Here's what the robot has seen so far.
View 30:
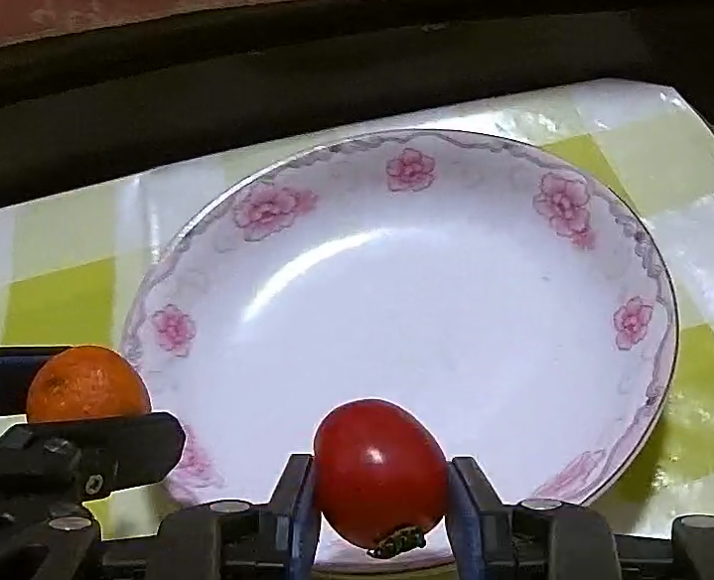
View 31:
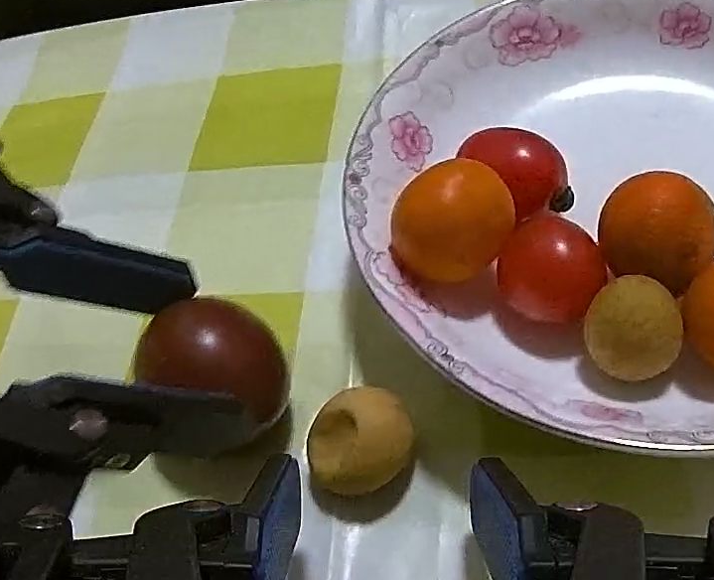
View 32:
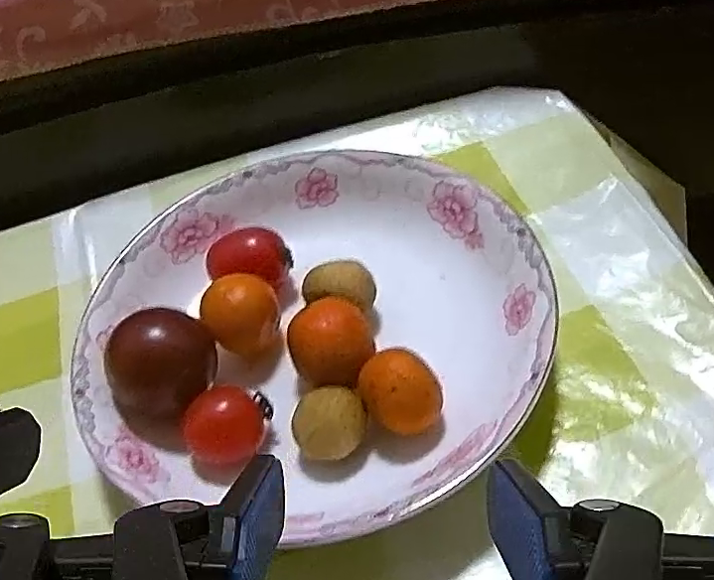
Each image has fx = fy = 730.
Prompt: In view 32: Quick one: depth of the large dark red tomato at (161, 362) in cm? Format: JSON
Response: {"estimate_cm": 25}

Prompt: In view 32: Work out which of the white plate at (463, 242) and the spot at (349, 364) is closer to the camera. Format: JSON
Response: {"estimate": "spot at (349, 364)"}

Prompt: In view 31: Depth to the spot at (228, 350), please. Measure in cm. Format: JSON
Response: {"estimate_cm": 18}

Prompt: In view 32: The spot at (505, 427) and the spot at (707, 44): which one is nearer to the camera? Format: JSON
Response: {"estimate": "spot at (505, 427)"}

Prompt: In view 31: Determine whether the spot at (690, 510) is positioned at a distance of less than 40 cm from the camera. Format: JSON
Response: {"estimate": true}

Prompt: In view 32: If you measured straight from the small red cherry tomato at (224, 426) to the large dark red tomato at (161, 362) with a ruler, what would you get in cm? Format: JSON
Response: {"estimate_cm": 3}

